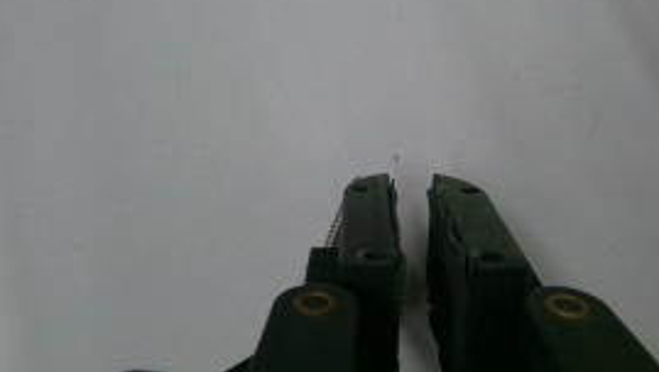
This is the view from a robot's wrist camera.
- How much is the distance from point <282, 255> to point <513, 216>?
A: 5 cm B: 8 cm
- A: 5 cm
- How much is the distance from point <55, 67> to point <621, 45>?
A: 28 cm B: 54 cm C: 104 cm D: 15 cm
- D: 15 cm
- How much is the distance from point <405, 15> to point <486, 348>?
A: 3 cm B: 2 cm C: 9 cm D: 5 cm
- C: 9 cm
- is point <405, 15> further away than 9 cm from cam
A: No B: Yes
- B: Yes
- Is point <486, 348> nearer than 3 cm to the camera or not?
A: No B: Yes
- A: No
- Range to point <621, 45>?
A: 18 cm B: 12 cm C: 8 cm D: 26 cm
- B: 12 cm
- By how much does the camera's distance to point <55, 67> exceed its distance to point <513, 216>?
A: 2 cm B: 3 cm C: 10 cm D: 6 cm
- B: 3 cm
